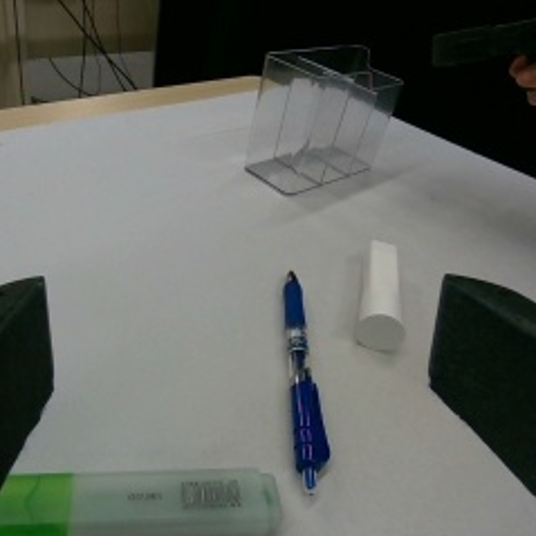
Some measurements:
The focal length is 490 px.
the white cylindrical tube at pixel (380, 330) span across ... 23 millimeters
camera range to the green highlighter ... 182 millimeters
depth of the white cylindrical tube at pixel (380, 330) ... 272 millimeters
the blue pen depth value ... 216 millimeters
